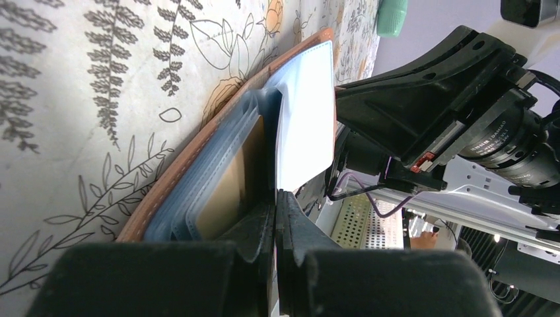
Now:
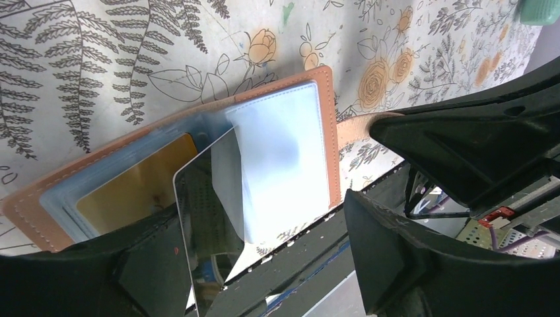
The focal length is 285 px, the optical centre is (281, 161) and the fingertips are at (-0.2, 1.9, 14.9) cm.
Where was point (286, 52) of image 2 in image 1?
[286, 25]
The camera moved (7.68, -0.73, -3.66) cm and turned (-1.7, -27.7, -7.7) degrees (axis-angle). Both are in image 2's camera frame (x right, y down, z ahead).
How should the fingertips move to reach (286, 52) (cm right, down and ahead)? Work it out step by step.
Match in image 1: (286, 25)
Lens distortion: small
Corrected for the turn = (286, 25) rotated by (1.7, 27.7, 7.7) degrees = (462, 4)
Disparity in x = 462 - 286 = 176 px
Pixels from centre = 462 - 281 = 181 px
Depth = (focal length * move right - pixels from centre * move ahead) / disparity = (285 * 7.68 - 181 * (-3.66)) / 176 = (2188.8 - (-662.46)) / 176 = 2851.26 / 176 = 16.2 cm
Right of the camera = (x - centre x) * depth / focal length = (286 - 281) * 16.2 / 285 = 0.3 cm
Down from the camera = (y - centre y) * depth / focal length = (52 - 161) * 16.2 / 285 = -6.2 cm
Offset = (right, down, depth) - fingertips = (0.3, -6.2, 16.2) - (-0.2, 1.9, 14.9) = (0.5, -8.1, 1.3) cm
Between the fingers? no
